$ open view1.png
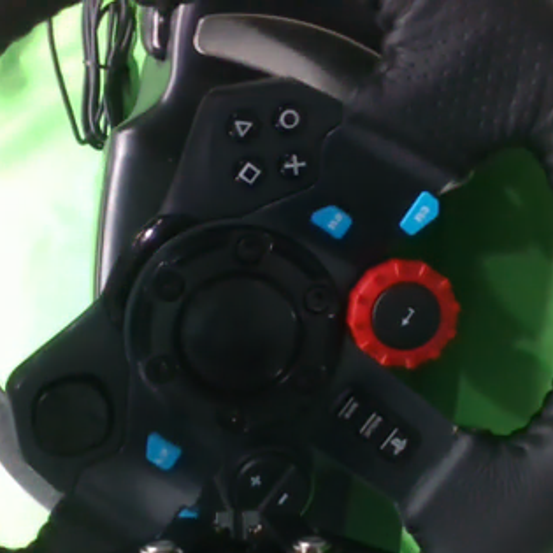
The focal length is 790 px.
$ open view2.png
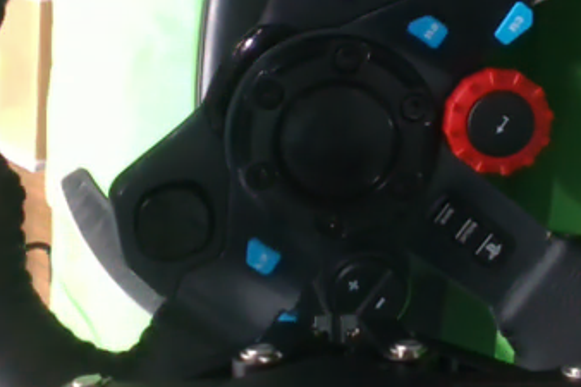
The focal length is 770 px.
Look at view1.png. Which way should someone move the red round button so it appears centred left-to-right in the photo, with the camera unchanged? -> left
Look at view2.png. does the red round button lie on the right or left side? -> right
